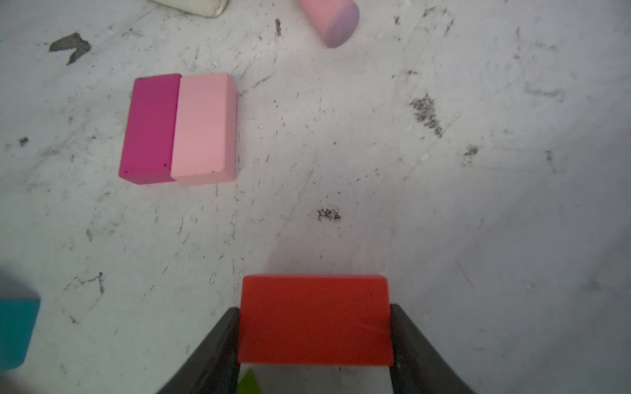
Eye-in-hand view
### Distance between point (x=427, y=292) and point (x=232, y=255) please
(Unit: inches)
4.0 in

### Which is farther out, point (x=366, y=91) or point (x=232, y=255)?
Point (x=366, y=91)

### How far into the scene is point (x=431, y=313), counting from the camera? (Unit: inches)
4.2 in

### Where along the depth axis is point (x=427, y=292), counting from the camera? (Unit: inches)
4.3 in

### Can you tell how far point (x=88, y=260) is from the camera? (Unit: inches)
4.8 in

